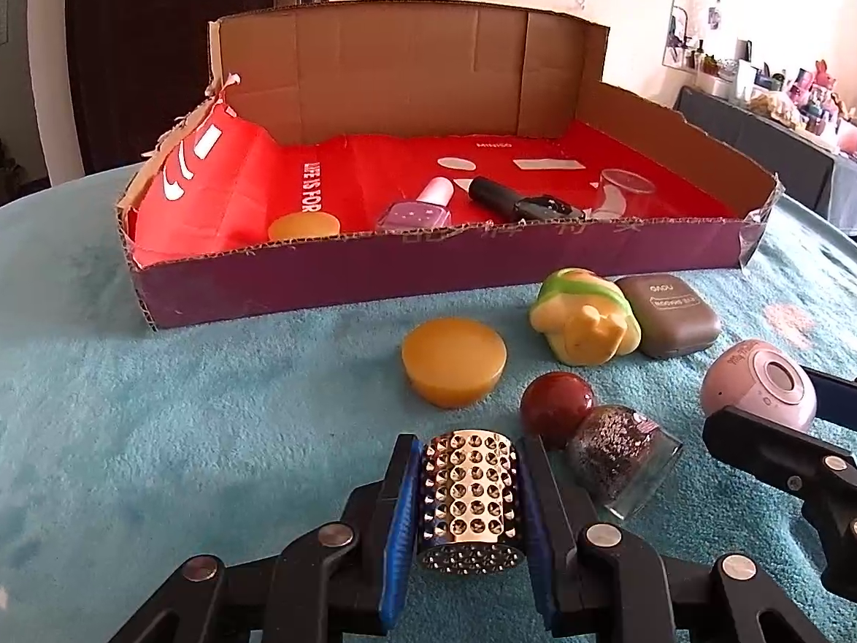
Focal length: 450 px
**Shifting the gold studded cylinder located at (471, 525) which way, right or left in the camera view, would widen the horizontal gap between it and the glitter jar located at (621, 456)?**
left

**Which direction word would guide someone correctly about where the glitter jar is relative to the gold studded cylinder located at (471, 525), left or right?**
right

**If this were one lens of a stereo pair, which would show the smaller disparity between left and right images: the green-yellow toy or the gold studded cylinder located at (471, 525)?**
the green-yellow toy

**If a fog effect that thickens with distance were added to this image, which of the gold studded cylinder located at (471, 525) or the green-yellow toy would look more washed out?**
the green-yellow toy

**To move the green-yellow toy closer to the middle of the picture, which way would it have to go, left or right?**
left

**Which image direction, right or left, takes a centred tool toward the green-yellow toy?**
right

